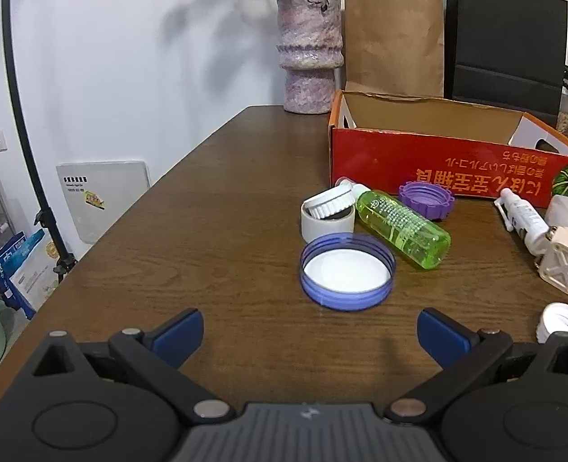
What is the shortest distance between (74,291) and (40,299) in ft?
3.799

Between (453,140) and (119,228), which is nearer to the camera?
(453,140)

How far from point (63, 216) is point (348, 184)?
127.4 cm

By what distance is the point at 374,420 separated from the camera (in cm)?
5.5

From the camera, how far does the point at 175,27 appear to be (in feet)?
2.256

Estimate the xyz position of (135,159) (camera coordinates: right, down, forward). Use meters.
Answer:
(-0.446, -0.211, 0.917)

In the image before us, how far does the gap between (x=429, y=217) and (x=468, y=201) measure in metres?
0.081

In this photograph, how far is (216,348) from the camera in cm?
19.3

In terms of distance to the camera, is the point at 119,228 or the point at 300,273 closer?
the point at 300,273

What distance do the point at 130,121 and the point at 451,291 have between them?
0.920 metres

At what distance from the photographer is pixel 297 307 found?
8.57 inches

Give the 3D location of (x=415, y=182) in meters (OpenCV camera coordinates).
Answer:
(0.131, -0.049, 0.317)

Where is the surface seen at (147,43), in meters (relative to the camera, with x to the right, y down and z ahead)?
(-0.361, -0.478, 0.721)

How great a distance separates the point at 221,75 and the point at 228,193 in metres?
0.512

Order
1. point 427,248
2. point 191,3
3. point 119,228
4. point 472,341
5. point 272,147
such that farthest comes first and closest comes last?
point 191,3, point 272,147, point 119,228, point 427,248, point 472,341

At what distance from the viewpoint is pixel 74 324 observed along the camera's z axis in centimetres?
20.7

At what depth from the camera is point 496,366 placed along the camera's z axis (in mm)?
73

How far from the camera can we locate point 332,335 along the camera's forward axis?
7.73 inches

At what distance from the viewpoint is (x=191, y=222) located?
31.4 centimetres

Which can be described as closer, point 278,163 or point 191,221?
point 191,221

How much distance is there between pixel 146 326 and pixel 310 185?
23.0 centimetres

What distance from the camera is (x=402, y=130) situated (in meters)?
0.510

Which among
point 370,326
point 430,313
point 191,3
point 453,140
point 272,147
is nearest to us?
point 430,313
